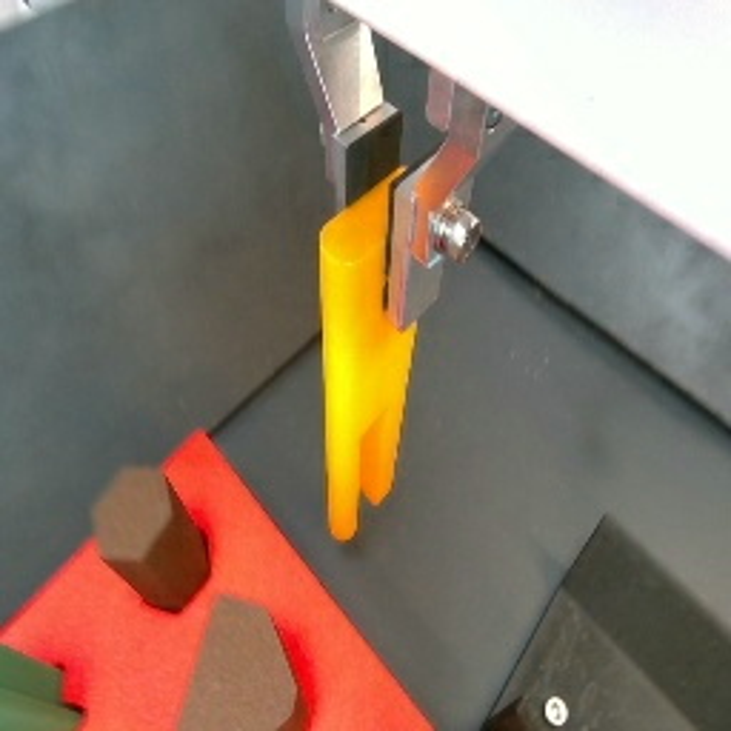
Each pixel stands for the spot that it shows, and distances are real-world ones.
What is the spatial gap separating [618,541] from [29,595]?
328mm

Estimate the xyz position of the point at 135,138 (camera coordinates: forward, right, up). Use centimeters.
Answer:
(27.4, -13.7, 10.7)

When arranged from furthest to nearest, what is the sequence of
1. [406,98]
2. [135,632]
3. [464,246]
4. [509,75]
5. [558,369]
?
[406,98]
[558,369]
[135,632]
[464,246]
[509,75]

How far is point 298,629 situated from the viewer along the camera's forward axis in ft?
0.67

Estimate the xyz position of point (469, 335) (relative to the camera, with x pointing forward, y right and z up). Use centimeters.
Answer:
(34.7, 8.7, 1.9)

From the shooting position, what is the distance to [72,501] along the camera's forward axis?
0.863ft

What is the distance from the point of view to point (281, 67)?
31.7cm

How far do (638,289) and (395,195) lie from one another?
278mm

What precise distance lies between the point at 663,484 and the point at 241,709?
0.909 feet

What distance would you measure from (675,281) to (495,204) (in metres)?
0.14

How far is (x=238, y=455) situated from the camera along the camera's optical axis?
30.4cm

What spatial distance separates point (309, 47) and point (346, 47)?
0.036ft

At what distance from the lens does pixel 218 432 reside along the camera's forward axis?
31.3cm

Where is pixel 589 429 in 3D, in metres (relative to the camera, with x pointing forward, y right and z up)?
(0.307, 0.161, -0.032)

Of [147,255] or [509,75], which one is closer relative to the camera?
[509,75]

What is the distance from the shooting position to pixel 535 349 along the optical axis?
1.112 feet

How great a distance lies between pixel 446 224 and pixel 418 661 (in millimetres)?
197

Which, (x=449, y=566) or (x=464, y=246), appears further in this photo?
(x=449, y=566)

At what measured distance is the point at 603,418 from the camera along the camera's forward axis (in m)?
0.31

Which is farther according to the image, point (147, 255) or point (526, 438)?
point (526, 438)

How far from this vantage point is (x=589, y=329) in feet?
1.14

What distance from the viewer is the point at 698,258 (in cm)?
30.3

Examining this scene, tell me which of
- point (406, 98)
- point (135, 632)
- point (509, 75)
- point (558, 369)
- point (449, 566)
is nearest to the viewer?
point (509, 75)
